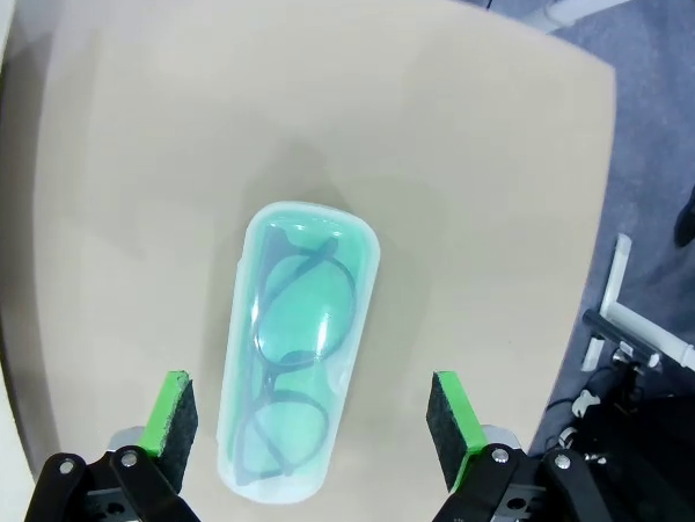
- Where along the depth axis is the case at [299, 342], counting from the camera in cm?
= 19.3
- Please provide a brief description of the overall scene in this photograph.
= A mint-green case with a translucent lid, holding a pair of glasses, lies on a pale beige tabletop. Two black gripper fingers with bright green edges reach in from the bottom of the view. A grey floor with white metal legs and some dark items is visible to the right.
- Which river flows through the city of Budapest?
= The Danube
- Quick one: depth of the surface at [475, 12] in cm?
= 19.0
- Tell me the distance between the case at [299, 342] and the surface at [174, 89]. (in cm)
= 13.8
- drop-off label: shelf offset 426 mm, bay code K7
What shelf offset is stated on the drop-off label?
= The stated shelf offset is 426 mm.
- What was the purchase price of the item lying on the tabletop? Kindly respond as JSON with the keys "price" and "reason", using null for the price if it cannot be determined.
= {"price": null, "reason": "The purchase price cannot be determined from the photograph."}
